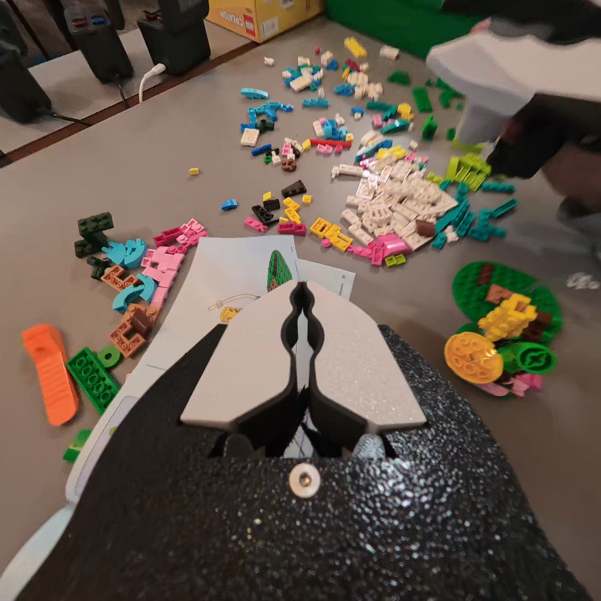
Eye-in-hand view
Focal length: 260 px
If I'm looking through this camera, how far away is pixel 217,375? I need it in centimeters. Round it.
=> Its depth is about 8 centimeters.
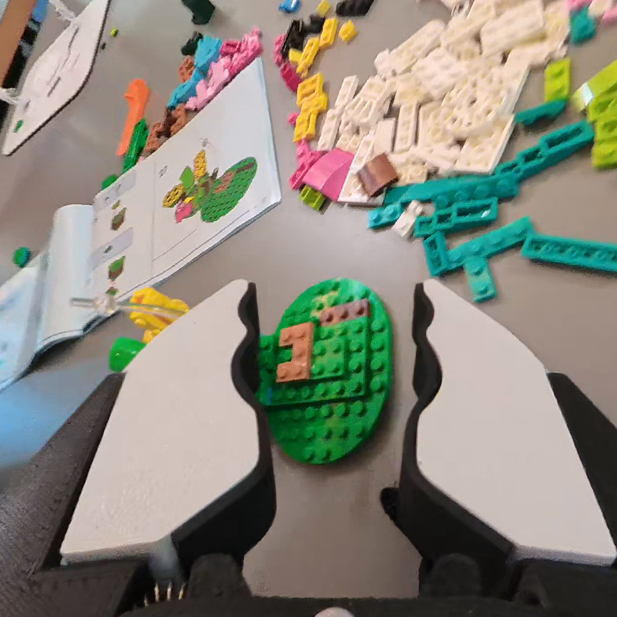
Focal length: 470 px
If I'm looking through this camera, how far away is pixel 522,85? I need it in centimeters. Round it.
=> Its depth is about 18 centimeters.
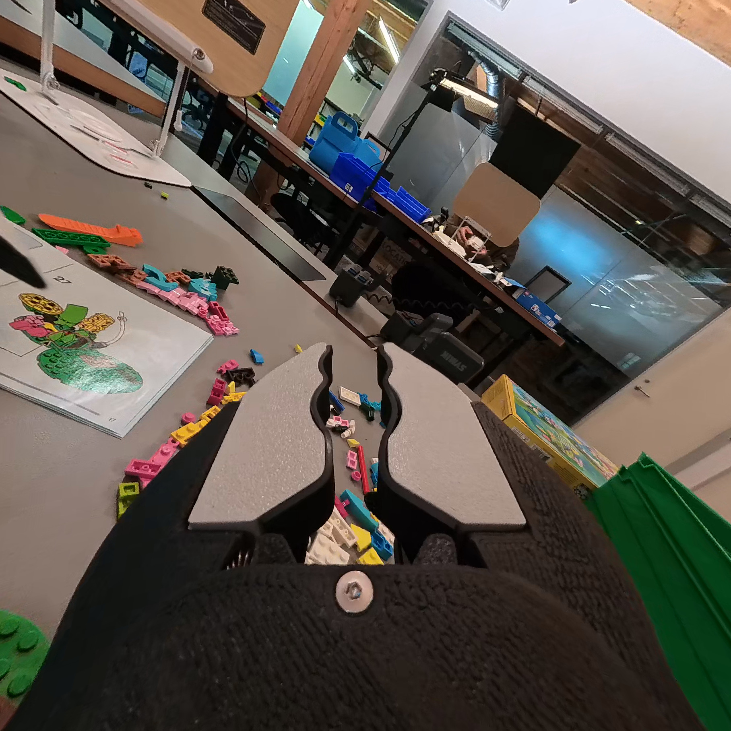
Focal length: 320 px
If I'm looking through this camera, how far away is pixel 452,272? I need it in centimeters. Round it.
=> Its depth is about 170 centimeters.
